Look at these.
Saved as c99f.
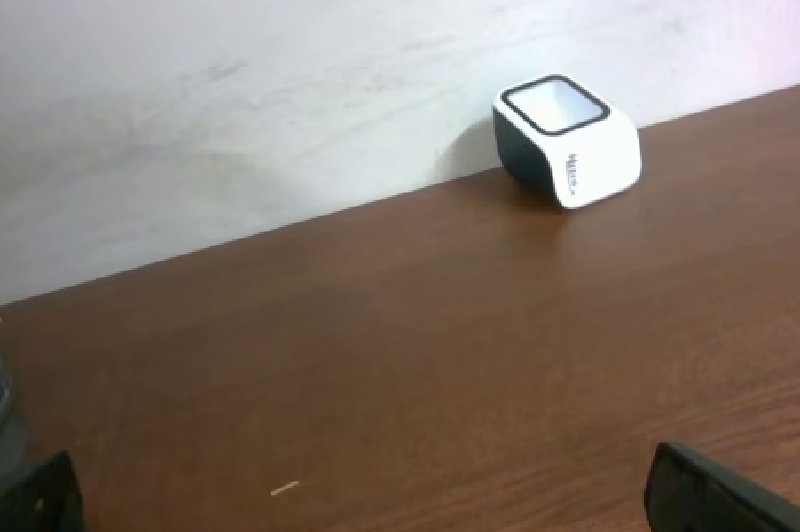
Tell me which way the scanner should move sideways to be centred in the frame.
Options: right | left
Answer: left
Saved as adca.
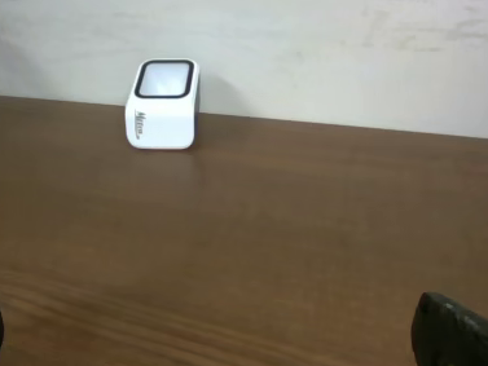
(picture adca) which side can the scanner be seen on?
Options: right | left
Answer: left
